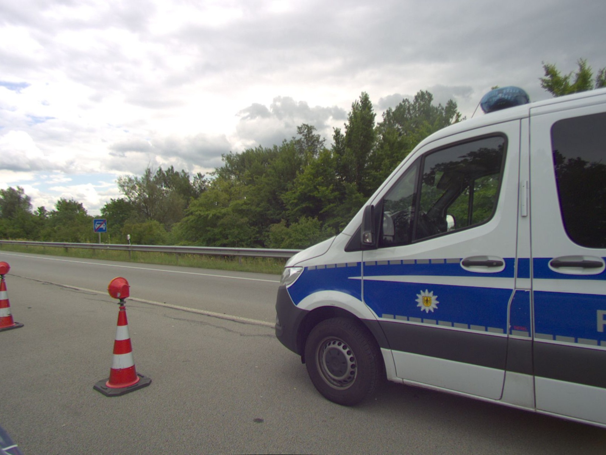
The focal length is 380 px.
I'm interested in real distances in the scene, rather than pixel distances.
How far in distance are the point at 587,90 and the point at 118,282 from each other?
1136 cm

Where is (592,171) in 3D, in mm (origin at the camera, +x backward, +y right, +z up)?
(-2269, 1645, 307)

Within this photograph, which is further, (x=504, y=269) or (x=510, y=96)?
(x=510, y=96)

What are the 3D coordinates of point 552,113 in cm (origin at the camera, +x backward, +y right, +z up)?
(-246, 155, 69)

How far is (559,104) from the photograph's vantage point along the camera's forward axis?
2448mm

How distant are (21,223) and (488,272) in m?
75.7

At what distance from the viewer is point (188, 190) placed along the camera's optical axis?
74.2m

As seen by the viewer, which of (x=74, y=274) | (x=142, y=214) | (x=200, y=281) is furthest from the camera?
(x=142, y=214)

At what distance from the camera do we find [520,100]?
265 centimetres

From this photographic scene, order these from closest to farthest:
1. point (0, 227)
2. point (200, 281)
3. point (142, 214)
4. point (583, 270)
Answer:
point (583, 270), point (200, 281), point (142, 214), point (0, 227)

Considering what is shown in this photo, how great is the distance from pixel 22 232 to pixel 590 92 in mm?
76717

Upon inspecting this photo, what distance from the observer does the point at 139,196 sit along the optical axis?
4903 cm

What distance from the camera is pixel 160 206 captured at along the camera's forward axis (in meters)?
50.8

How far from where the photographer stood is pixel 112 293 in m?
8.95

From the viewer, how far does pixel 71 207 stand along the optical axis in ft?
193

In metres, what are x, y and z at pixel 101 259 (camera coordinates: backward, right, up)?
(-19.98, -11.05, -1.68)

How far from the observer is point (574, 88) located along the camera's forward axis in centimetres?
242

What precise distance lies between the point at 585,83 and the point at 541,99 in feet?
0.72

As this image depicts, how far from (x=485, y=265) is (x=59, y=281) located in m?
12.3

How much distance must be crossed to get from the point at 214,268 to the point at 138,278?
3.14 metres

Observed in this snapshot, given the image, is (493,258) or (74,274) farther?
(74,274)

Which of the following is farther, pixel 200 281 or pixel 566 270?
pixel 200 281

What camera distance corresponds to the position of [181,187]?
7465 cm
